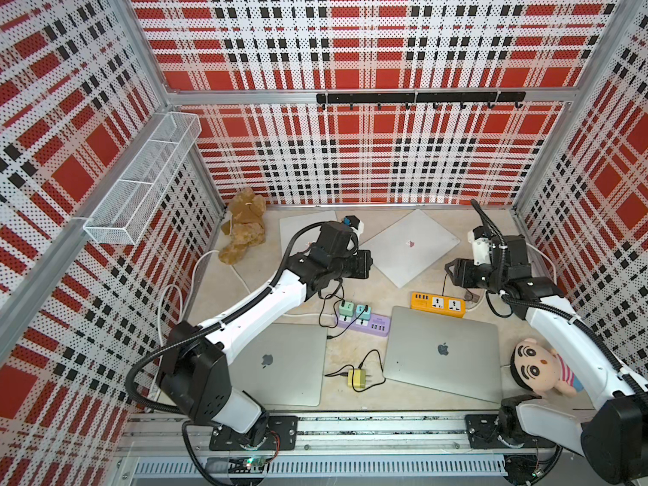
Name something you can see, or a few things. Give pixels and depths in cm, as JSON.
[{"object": "black charger cable yellow adapter", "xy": [357, 378], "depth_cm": 81.1}, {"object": "black hook rail", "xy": [408, 98], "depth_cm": 90.6}, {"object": "brown teddy bear", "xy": [245, 226], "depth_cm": 97.1}, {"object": "purple power strip", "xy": [378, 324], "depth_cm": 89.3}]
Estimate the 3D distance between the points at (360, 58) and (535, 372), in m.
0.915
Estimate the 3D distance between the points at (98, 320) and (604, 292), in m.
1.252
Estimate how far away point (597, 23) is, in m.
0.794
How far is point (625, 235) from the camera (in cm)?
78.5
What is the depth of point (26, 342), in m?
0.541
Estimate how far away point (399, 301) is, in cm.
98.2
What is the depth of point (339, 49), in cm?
83.2
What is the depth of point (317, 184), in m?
1.227
